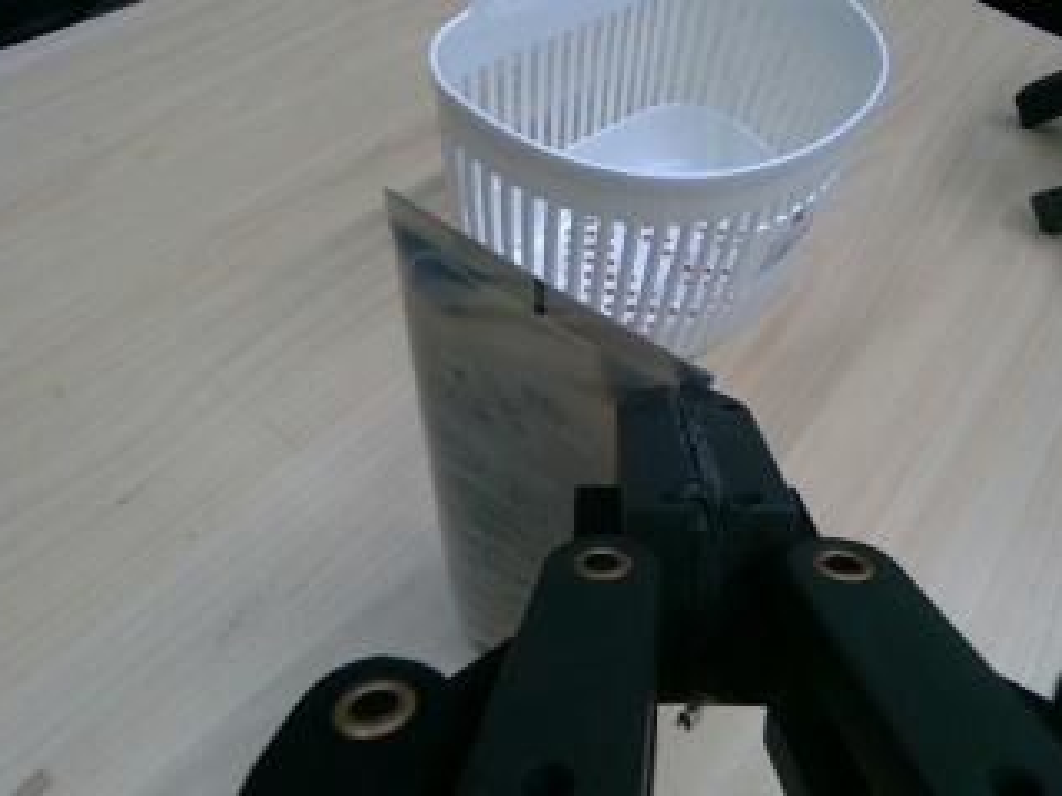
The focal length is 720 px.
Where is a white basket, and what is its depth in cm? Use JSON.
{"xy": [652, 117], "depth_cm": 32.9}
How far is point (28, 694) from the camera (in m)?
0.195
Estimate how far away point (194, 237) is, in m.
0.295
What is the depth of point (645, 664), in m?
0.059
